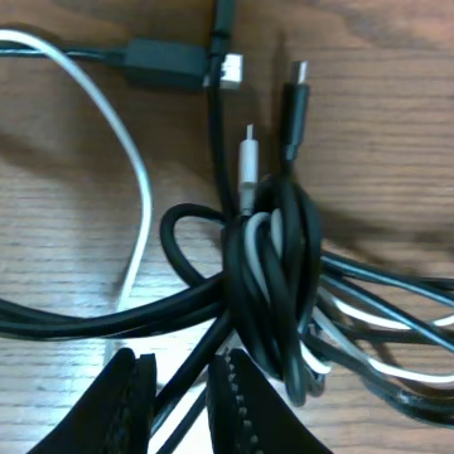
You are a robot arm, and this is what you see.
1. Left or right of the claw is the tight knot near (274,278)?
The answer is right.
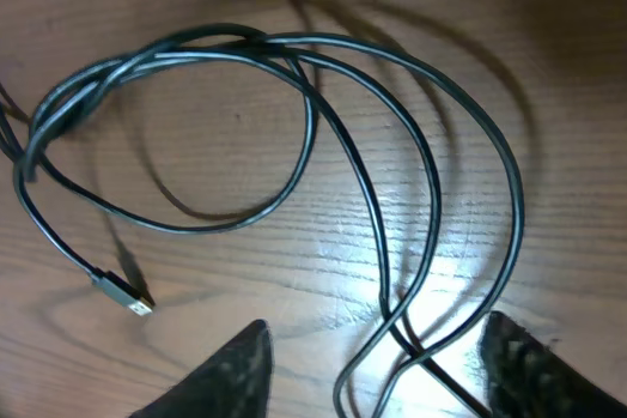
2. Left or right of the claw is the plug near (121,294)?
The answer is left.
